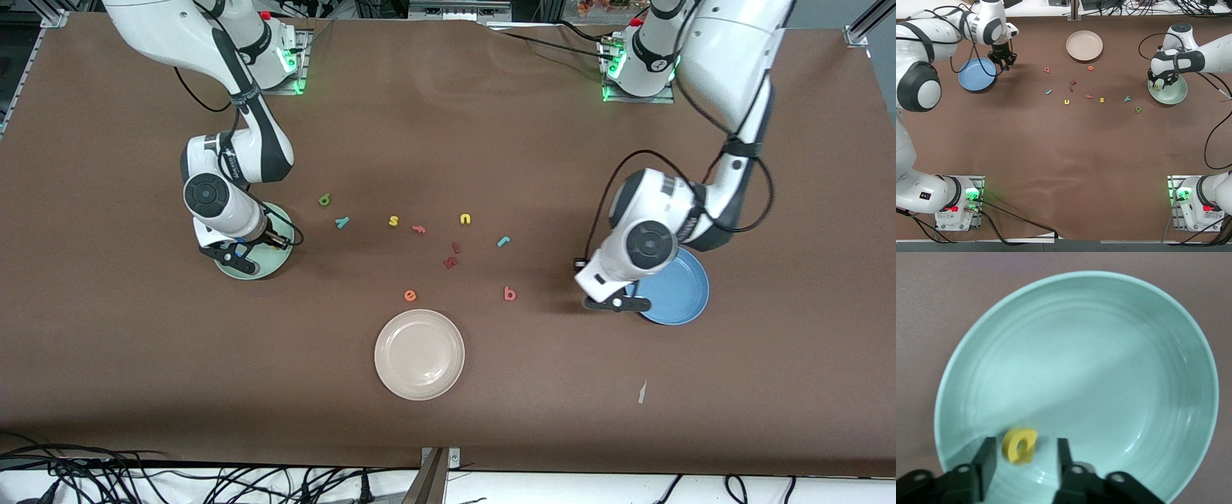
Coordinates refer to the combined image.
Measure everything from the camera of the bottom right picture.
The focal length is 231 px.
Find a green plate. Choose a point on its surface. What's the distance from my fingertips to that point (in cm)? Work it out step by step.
Where the fingertips would meet: pixel (1027, 451), depth ≈ 16.4 cm
Green plate: pixel (1089, 366), depth ≈ 17.0 cm
Ahead = object depth − fingertip depth = 17.0 − 16.4 = 0.6 cm
Right of the fingertips ≈ 4.5 cm
Down from the fingertips ≈ -6.0 cm
Total distance = √(ahead² + right² + down²) = √(0.6² + 4.5² + (-6.0)²) = 7.5 cm
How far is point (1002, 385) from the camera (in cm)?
16.3
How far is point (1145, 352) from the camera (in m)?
0.172
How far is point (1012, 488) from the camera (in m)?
0.177
